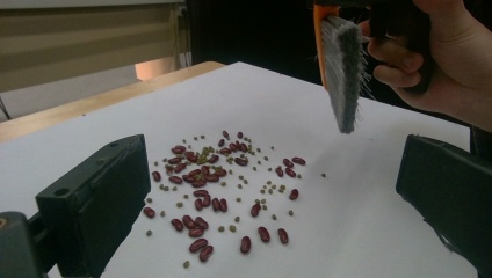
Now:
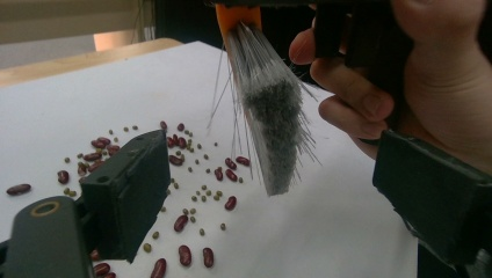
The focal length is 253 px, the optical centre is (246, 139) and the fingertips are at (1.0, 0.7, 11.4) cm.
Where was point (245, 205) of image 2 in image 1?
[306, 196]
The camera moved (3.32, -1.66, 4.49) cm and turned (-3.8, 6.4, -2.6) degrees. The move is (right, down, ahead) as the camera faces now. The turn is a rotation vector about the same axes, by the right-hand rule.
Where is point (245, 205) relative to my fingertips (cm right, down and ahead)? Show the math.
In image 1: (306, 196)
Lens distortion: small
With the camera's turn undone = (306, 196) rotated by (3.8, -6.4, 2.6) degrees = (274, 180)
Disparity in x = 274 - 245 = 29 px
Pixels from centre = 274 - 246 = 28 px
Depth = (focal length * move right - pixels from centre * move ahead) / disparity = (253 * 3.32 - 28 * 4.49) / 29 = (839.96 - 125.72) / 29 = 714.24 / 29 = 24.6 cm
Right of the camera = (x - centre x) * depth / focal length = (245 - 246) * 24.6 / 253 = -0.1 cm
Down from the camera = (y - centre y) * depth / focal length = (205 - 139) * 24.6 / 253 = 6.4 cm
Offset = (right, down, depth) - fingertips = (-0.1, 6.4, 24.6) - (1.0, 0.7, 11.4) = (-1.1, 5.7, 13.2) cm
Would the fingertips close on that exact spot? no
